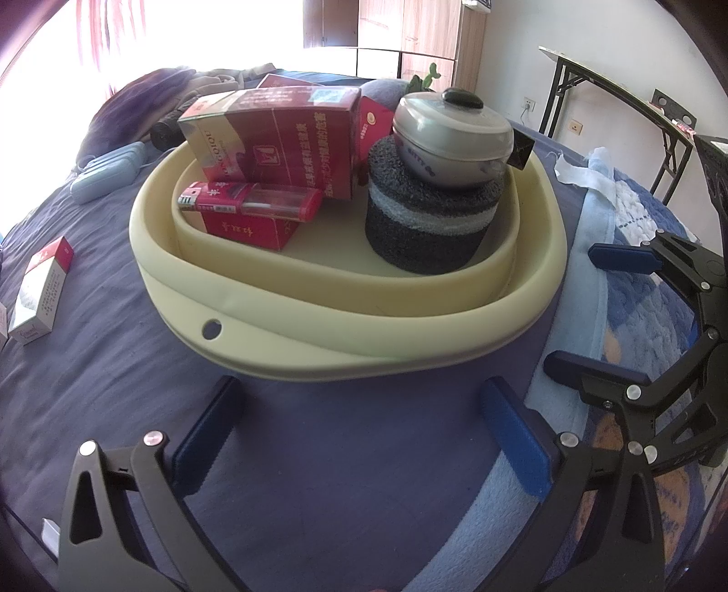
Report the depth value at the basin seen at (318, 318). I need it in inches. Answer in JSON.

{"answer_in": 3.5}

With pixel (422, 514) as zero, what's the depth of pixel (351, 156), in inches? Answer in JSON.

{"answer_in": 1.2}

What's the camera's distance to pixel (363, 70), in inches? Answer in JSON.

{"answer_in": 53.0}

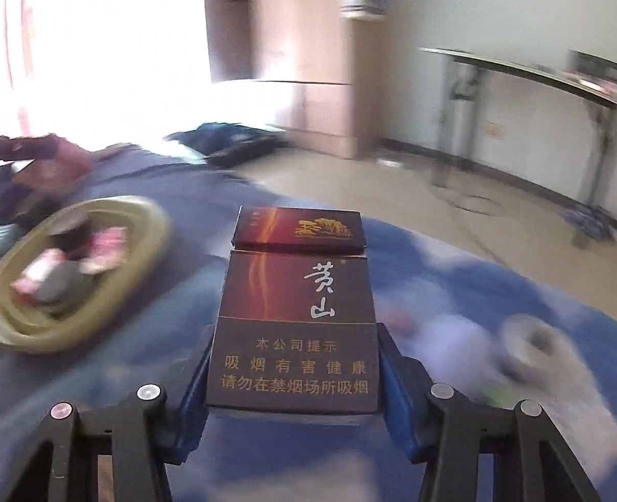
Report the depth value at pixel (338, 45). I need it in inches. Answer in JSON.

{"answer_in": 53.4}

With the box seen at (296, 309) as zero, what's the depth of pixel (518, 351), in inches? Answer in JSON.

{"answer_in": 2.2}

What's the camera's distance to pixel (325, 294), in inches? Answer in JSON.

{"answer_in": 4.3}

